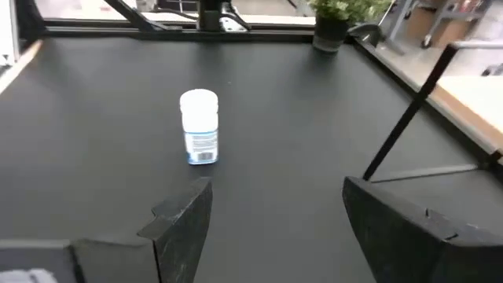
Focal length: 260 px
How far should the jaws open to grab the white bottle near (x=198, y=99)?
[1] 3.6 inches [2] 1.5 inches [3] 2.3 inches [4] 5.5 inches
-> 2
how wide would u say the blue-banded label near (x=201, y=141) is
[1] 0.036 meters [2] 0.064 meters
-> 1
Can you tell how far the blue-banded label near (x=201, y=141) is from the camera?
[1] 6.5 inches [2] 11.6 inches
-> 2
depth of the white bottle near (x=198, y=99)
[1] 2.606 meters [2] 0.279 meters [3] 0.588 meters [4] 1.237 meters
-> 2
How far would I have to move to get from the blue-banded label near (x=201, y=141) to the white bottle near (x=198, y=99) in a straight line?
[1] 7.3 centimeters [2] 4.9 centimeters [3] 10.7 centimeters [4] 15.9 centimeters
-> 2
